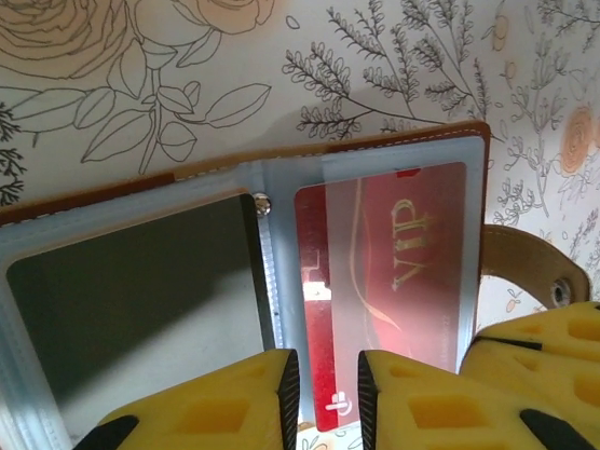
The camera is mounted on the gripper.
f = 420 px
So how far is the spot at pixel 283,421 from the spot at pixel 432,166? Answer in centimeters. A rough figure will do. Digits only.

8

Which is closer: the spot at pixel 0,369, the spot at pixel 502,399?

spot at pixel 502,399

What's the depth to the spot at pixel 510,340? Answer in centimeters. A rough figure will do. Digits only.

10

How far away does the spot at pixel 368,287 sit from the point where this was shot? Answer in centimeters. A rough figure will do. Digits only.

13

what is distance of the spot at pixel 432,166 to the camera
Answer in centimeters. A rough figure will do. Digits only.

12

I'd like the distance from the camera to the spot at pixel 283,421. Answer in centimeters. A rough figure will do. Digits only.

7

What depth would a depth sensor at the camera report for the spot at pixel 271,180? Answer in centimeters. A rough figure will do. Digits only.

11

